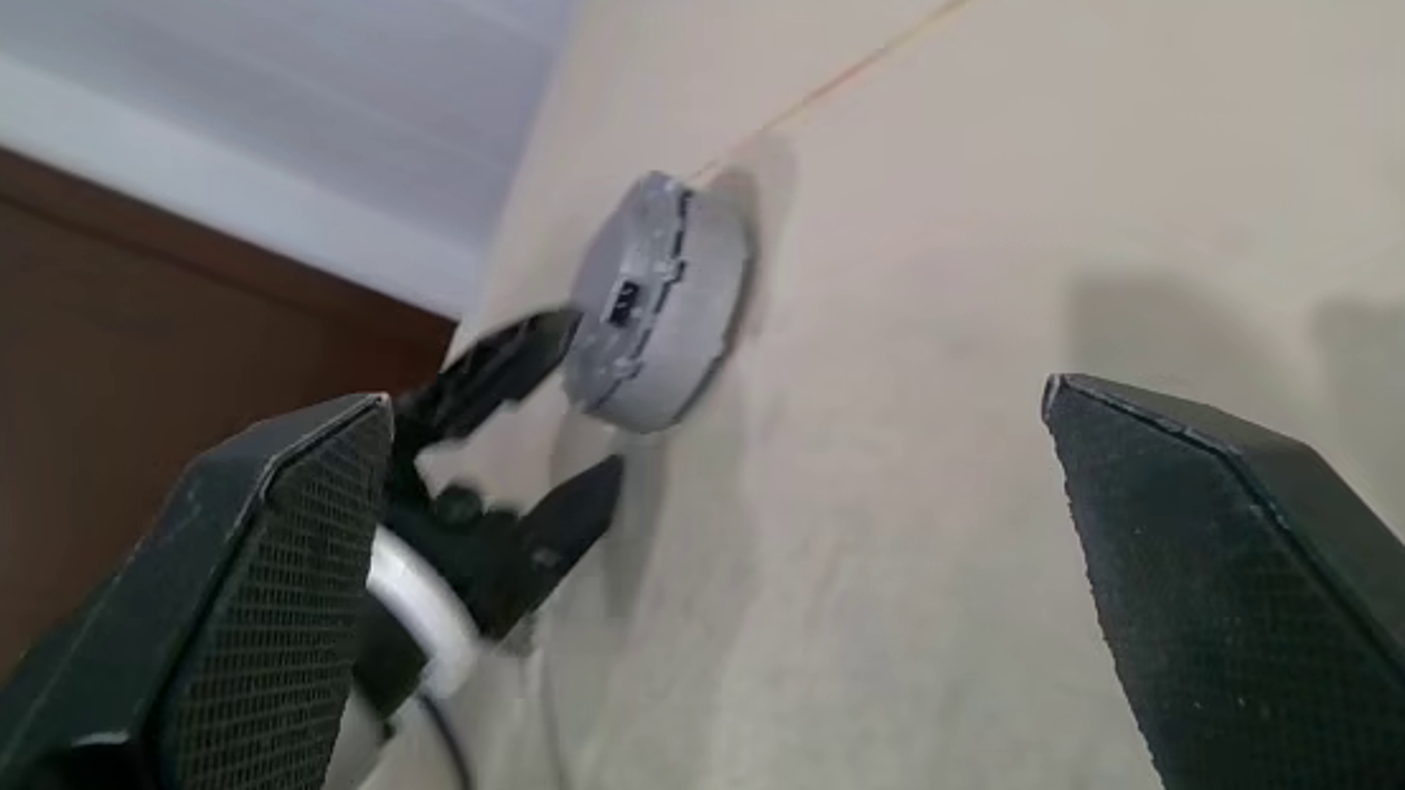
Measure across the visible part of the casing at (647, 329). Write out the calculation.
True size ≈ 8.3 cm
Edges: (619, 428), (689, 187)
Size in the image = √((689 - 619)² + (428 - 187)²) = 251 px
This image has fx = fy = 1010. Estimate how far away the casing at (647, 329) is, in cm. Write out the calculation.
Depth = focal length · true size / size in the image = 1010 · 8.3 / 251 = 33.4 cm
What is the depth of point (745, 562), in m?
0.261
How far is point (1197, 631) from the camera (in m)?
0.075
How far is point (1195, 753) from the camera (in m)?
0.075
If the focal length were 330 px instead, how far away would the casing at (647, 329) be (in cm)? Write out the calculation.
Depth = focal length · true size / size in the image = 330 · 8.3 / 251 = 10.9 cm
